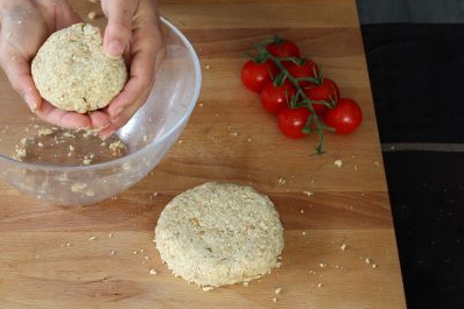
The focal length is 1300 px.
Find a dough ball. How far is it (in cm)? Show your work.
Position in the image: (219, 234)
Opposite edges: (156, 236), (281, 233)
Span in the image = sqrt((281 - 156)^2 + (236 - 233)^2) = 125 px
Actual span: about 10.8 cm
Depth = focal length * actual span / span in the image = 1300 * 10.8 / 125 = 112.3 cm
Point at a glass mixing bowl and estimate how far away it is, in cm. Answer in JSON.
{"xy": [23, 130], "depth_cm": 124.3}
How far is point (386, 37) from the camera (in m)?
1.448
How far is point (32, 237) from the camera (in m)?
1.154
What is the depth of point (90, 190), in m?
1.142
